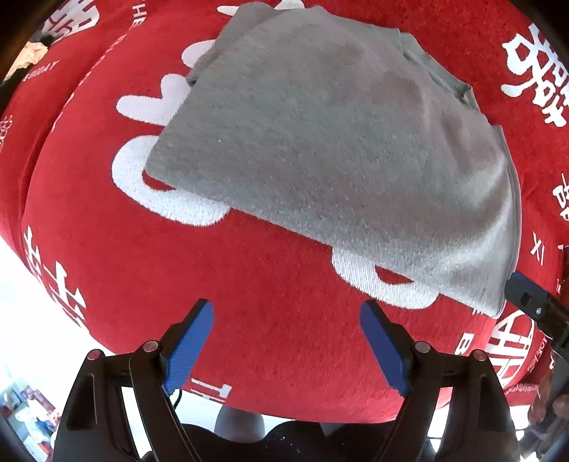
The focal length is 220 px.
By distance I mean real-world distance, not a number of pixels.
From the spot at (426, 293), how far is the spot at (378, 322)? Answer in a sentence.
The estimated distance from the spot at (378, 322) to the spot at (426, 293) is 14.8 cm.

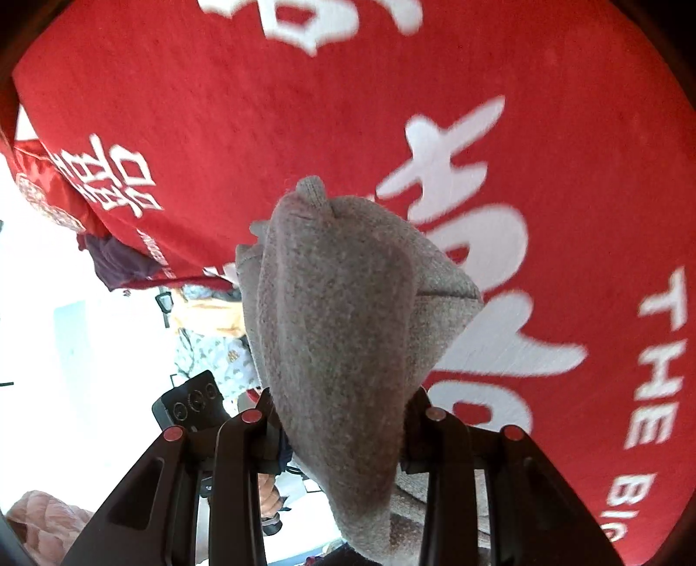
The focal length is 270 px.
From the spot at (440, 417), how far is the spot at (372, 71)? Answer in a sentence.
The estimated distance from the spot at (372, 71) to the spot at (440, 417) is 24.0 cm.

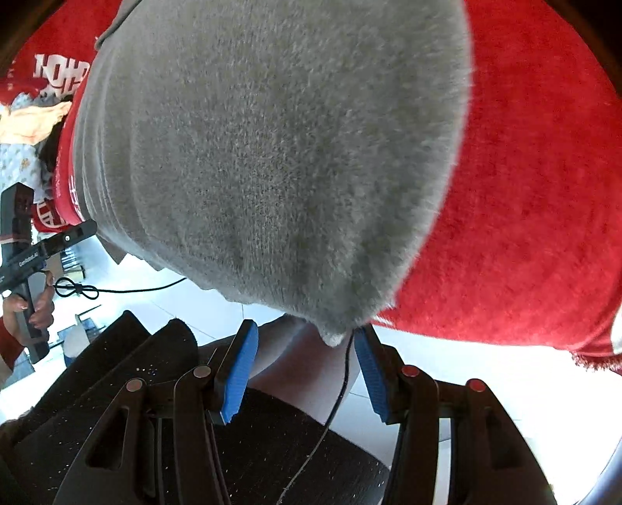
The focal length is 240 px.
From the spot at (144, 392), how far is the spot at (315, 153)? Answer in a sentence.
The estimated distance from the spot at (315, 153) to the spot at (144, 392) is 9.9 cm.

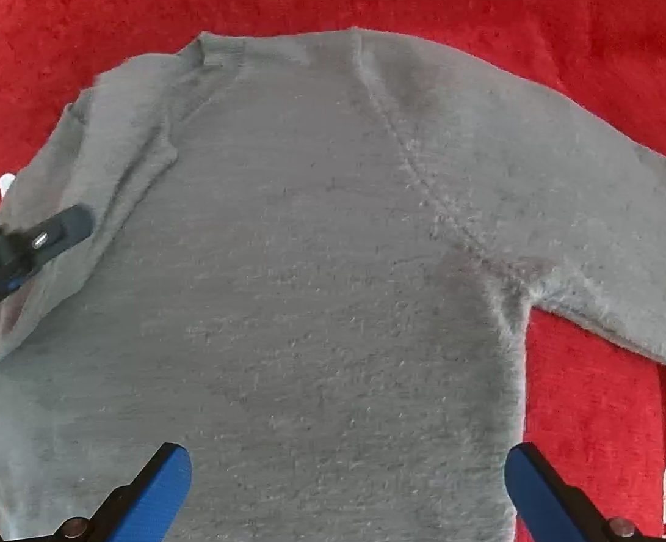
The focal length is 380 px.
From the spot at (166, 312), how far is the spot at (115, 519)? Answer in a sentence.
The estimated distance from the spot at (115, 519) to the spot at (166, 312) is 9.1 cm.

